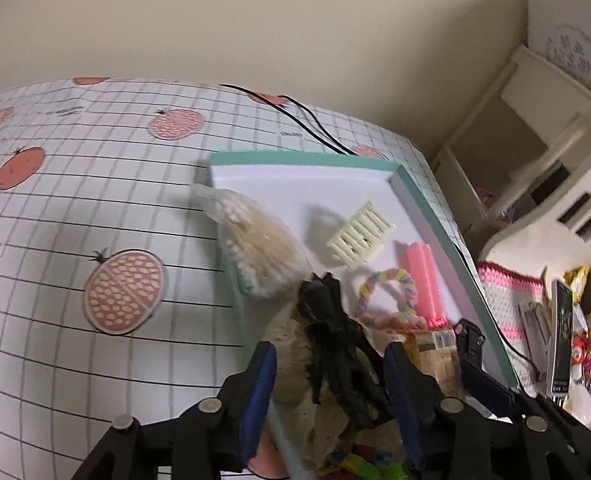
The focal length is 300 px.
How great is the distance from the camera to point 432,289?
0.24 metres

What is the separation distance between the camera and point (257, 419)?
7.1 cm

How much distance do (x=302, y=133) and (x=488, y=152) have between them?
0.42m

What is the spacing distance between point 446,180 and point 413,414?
542 millimetres

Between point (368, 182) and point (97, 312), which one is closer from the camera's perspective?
point (97, 312)

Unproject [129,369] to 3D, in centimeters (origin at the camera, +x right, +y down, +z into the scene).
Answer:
(-10.9, 7.8, 15.8)

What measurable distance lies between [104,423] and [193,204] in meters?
0.19

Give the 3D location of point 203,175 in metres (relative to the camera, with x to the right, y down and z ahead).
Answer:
(-0.089, -0.063, 0.277)

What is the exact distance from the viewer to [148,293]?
19.3cm

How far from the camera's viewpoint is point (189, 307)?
19.7cm

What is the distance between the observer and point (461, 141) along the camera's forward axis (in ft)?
1.66

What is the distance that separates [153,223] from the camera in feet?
0.75

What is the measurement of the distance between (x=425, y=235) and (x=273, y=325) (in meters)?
0.22

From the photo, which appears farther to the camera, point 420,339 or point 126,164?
point 126,164

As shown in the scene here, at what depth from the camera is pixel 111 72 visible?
36.2 cm

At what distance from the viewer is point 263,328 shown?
0.20 meters

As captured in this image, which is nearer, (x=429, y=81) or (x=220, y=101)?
(x=220, y=101)

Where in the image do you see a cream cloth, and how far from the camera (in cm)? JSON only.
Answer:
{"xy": [290, 367], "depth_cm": 15.8}
